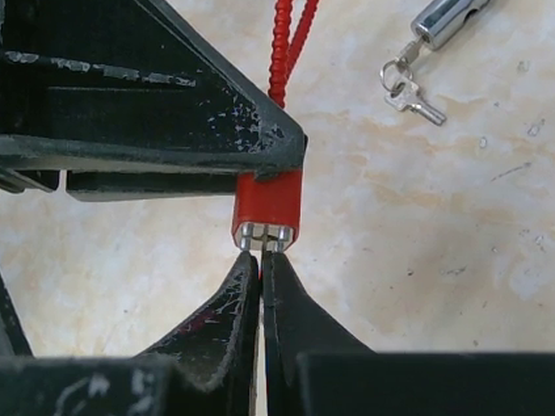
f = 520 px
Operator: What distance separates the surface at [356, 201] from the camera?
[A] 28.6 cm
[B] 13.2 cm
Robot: [A] 28.6 cm
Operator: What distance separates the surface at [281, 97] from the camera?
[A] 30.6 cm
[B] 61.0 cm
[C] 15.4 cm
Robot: [C] 15.4 cm
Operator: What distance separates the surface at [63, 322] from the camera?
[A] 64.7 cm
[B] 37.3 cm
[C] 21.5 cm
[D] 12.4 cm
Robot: [B] 37.3 cm
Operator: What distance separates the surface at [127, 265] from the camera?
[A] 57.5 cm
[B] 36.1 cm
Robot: [B] 36.1 cm
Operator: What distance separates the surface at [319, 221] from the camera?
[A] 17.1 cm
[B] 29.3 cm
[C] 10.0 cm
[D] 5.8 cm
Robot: [B] 29.3 cm
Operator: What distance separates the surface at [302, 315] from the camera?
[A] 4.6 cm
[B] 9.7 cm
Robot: [B] 9.7 cm
